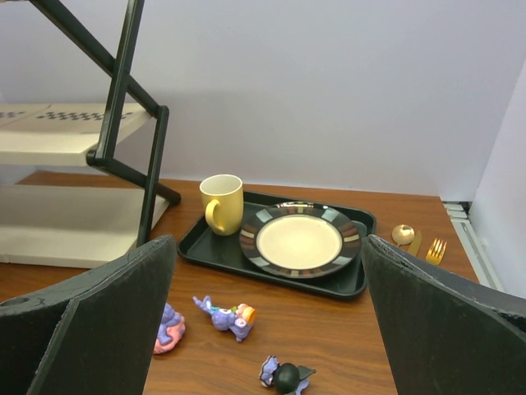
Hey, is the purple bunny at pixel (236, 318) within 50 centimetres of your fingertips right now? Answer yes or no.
yes
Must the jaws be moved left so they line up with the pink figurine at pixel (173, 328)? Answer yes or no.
yes
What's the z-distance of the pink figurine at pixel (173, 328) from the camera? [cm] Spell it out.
forty-four centimetres
